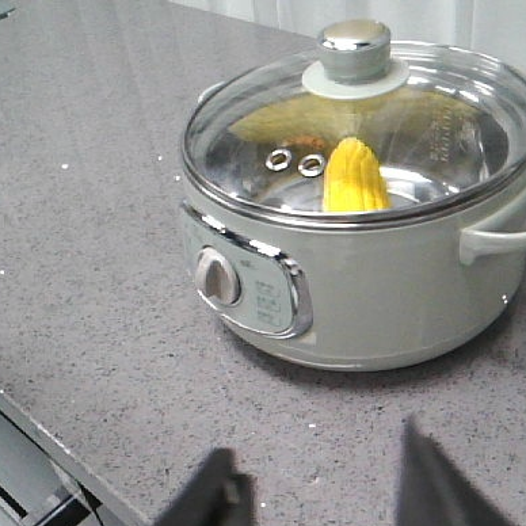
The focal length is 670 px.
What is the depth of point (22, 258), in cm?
60.0
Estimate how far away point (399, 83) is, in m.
0.414
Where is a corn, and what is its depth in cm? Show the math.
Position in the image: (354, 179)
Opposite edges: (324, 174), (380, 174)
Size in the image = 380 − 324 = 56 px
Actual size ≈ 4.3 cm
Depth = focal length × actual size ÷ size in the image = 670 × 4.3 ÷ 56 = 51.4 cm
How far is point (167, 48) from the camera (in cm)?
95.6
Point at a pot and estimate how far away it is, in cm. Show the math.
Position in the image: (357, 288)
Opposite edges: (322, 33), (413, 363)
Size in the image = √((413 − 322)² + (363 − 33)²) = 342 px
Actual size ≈ 21.5 cm
Depth = focal length × actual size ÷ size in the image = 670 × 21.5 ÷ 342 = 42.1 cm
